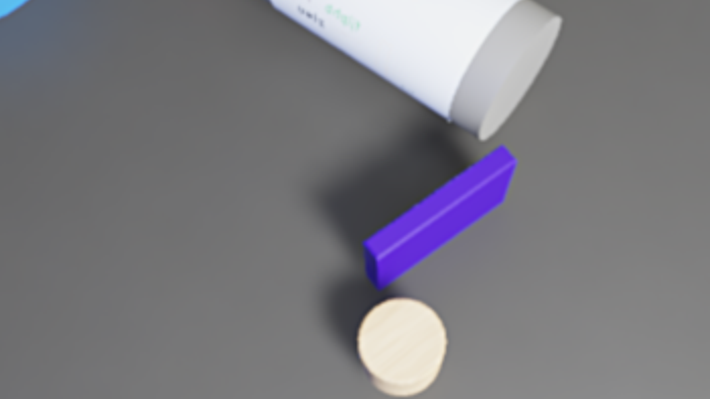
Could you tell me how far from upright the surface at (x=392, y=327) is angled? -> 90°
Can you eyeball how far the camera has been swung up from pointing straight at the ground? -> 22°
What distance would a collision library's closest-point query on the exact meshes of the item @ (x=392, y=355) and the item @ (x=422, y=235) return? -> 0.012 metres
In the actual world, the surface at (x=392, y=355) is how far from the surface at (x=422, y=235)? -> 0.045 metres
